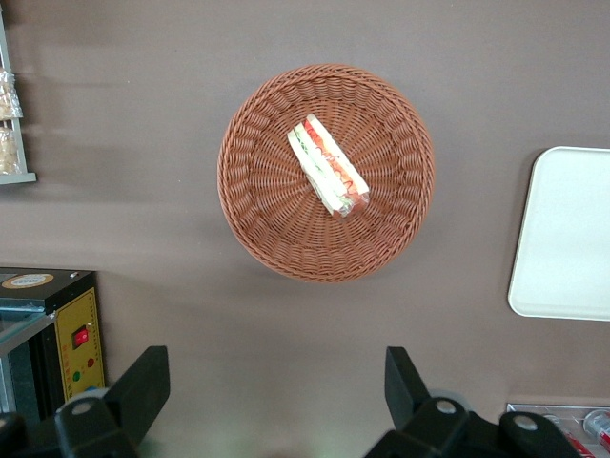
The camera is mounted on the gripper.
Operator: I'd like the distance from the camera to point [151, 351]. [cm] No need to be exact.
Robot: It's 14 centimeters away.
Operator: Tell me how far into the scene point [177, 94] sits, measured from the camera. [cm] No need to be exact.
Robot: It's roughly 53 centimeters from the lens.
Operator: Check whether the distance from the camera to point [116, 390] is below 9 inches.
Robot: Yes
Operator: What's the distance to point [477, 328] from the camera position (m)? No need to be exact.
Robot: 0.60 meters from the camera.
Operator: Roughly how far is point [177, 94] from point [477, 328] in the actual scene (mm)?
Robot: Looks like 591 millimeters.
